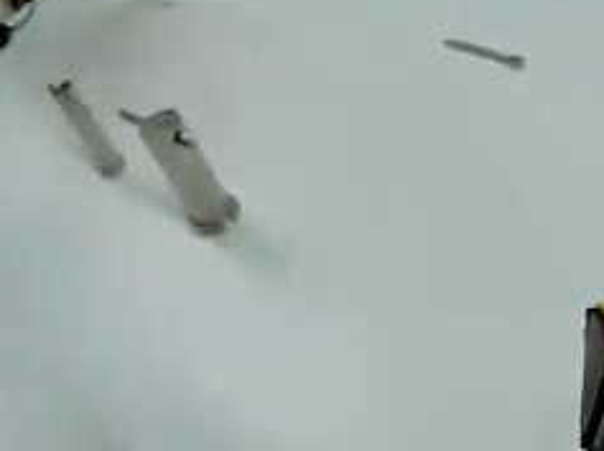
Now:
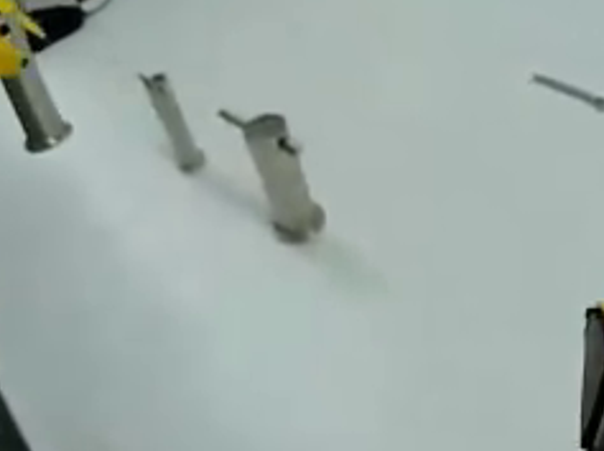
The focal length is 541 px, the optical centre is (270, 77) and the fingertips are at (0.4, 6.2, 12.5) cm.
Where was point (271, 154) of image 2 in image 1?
[170, 149]
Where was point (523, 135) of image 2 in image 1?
[436, 104]
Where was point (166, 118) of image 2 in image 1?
[79, 125]
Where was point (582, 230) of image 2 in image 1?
[505, 198]
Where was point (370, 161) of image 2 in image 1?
[282, 145]
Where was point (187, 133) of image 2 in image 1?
[104, 138]
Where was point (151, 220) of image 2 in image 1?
[80, 227]
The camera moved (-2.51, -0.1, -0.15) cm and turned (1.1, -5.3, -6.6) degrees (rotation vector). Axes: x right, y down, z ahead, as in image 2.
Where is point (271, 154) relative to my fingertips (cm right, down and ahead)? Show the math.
In image 1: (170, 149)
Lens distortion: small
Without the rotation = (170, 149) rotated by (-1.1, 5.3, 6.6) degrees = (213, 150)
Shift in x = 213 - 271 = -58 px
Pixels from centre = 213 - 270 = -57 px
Depth = (focal length * move right - pixels from centre * move ahead) / shift = (541 * (-2.51) - (-57) * (-0.15)) / (-58) = (-1357.91 - 8.55) / (-58) = -1366.46 / (-58) = 23.6 cm
Right of the camera = (x - centre x) * depth / focal length = (271 - 270) * 23.6 / 541 = 0.0 cm
Down from the camera = (y - centre y) * depth / focal length = (154 - 77) * 23.6 / 541 = 3.4 cm
From the fingertips = (right, down, depth) - fingertips = (0.0, 3.4, 23.6) - (0.4, 6.2, 12.5) = (-0.4, -2.8, 11.1) cm
Between the fingers? no
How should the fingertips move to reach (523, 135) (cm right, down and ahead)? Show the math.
In image 1: (436, 104)
Lens distortion: too large to triangulate
Depth ~ 27.0 cm
Right of the camera ~ 13.7 cm
Down from the camera ~ 3.2 cm
From the fingertips = (right, down, depth) - fingertips = (13.7, 3.2, 27.0) - (0.4, 6.2, 12.5) = (13.3, -3.0, 14.5) cm
Between the fingers? no
